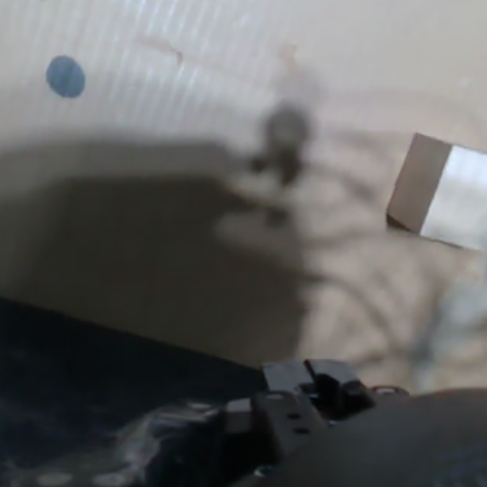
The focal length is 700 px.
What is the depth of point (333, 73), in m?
0.396
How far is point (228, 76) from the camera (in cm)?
39.1
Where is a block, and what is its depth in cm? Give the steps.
Location: (461, 187)
Opposite edges: (445, 241), (473, 150)
Size in pixels = sqrt((473 - 445)^2 + (241 - 150)^2) = 95 px
Real size ≈ 5.0 cm
Distance = focal length * real size / size in pixels = 700 * 5.0 / 95 = 36.8 cm
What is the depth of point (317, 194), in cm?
41.3
